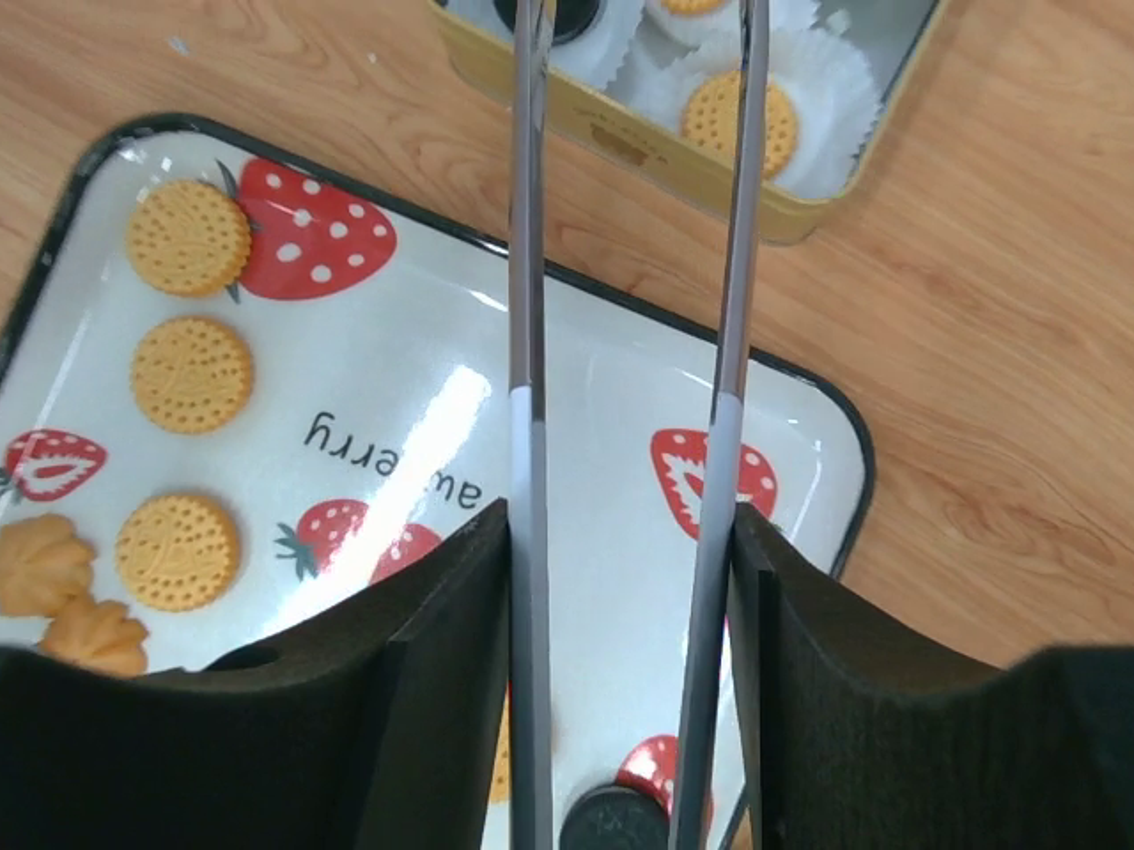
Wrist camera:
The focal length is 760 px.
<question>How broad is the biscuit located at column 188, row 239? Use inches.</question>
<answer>Roughly 2.0 inches.</answer>
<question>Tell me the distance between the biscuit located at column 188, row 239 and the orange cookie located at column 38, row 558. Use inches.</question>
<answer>Close to 5.7 inches.</answer>
